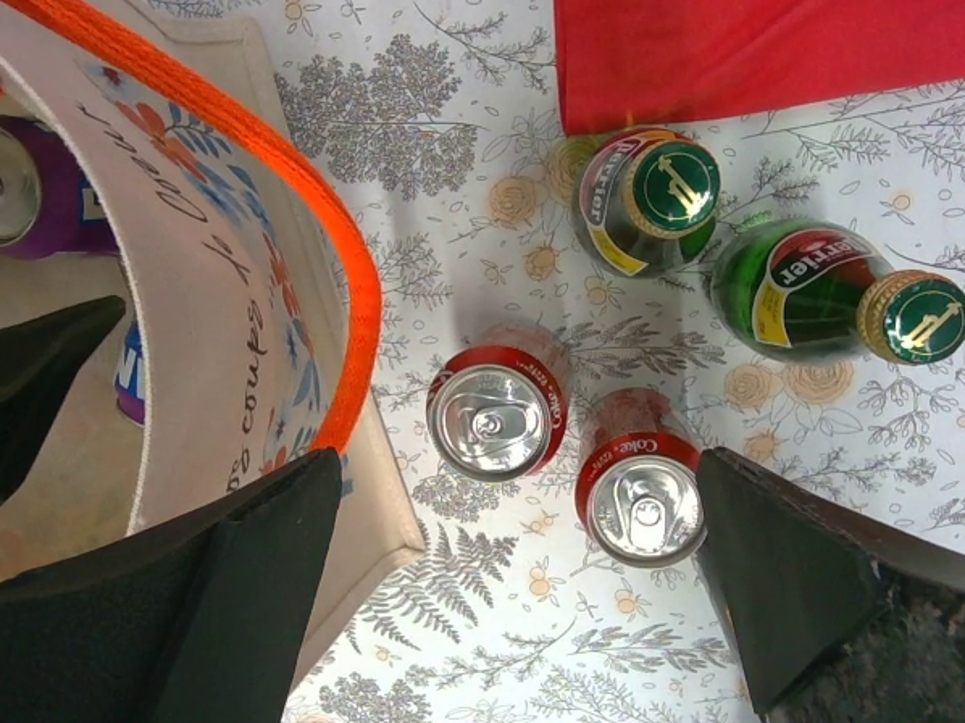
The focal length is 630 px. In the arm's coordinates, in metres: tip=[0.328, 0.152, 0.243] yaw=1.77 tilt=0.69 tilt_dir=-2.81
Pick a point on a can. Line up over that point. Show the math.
Can: at (501, 396)
Spot straight below the gripper: (561, 351)
Offset right in the image ≈ -0.024 m
Offset up in the image ≈ -0.012 m
Image right, in the arm's axes = (cos(yaw), sin(yaw)) = (cos(1.77), sin(1.77)) = (-0.198, 0.980)
Image up, in the arm's axes = (-sin(yaw), cos(yaw)) = (-0.980, -0.198)
Move = offset right × image right + offset up × image up = -0.024 × (-0.198, 0.980) + (-0.012) × (-0.980, -0.198) = (0.017, -0.021) m
Goal = tip + move = (0.328, 0.152) + (0.017, -0.021) = (0.345, 0.131) m
Length of the move = √(0.017² + (-0.021)²) = 0.027 m
Lined up already (within 0.02 m)? 0.027 ≥ 0.02, so no
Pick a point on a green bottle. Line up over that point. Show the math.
Green bottle: at (801, 288)
Spot straight below the gripper: (561, 351)
Offset right in the image ≈ 0.094 m
Offset up in the image ≈ 0.036 m
Image right, in the arm's axes = (cos(yaw), sin(yaw)) = (cos(1.77), sin(1.77)) = (-0.198, 0.980)
Image up, in the arm's axes = (-sin(yaw), cos(yaw)) = (-0.980, -0.198)
Move = offset right × image right + offset up × image up = 0.094 × (-0.198, 0.980) + 0.036 × (-0.980, -0.198) = (-0.054, 0.085) m
Goal = tip + move = (0.328, 0.152) + (-0.054, 0.085) = (0.274, 0.237) m
Length of the move = √((-0.054)² + 0.085²) = 0.101 m
Lined up already (within 0.02 m)? 0.101 ≥ 0.02, so no
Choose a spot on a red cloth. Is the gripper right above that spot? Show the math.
Red cloth: at (651, 54)
Spot straight below the gripper: (561, 351)
Offset right in the image ≈ 0.044 m
Offset up in the image ≈ 0.154 m
Image right, in the arm's axes = (cos(yaw), sin(yaw)) = (cos(1.77), sin(1.77)) = (-0.198, 0.980)
Image up, in the arm's axes = (-sin(yaw), cos(yaw)) = (-0.980, -0.198)
Move = offset right × image right + offset up × image up = 0.044 × (-0.198, 0.980) + 0.154 × (-0.980, -0.198) = (-0.160, 0.013) m
Goal = tip + move = (0.328, 0.152) + (-0.160, 0.013) = (0.168, 0.165) m
Length of the move = √((-0.160)² + 0.013²) = 0.161 m
Lined up (within 0.02 m)? 0.161 ≥ 0.02, so no
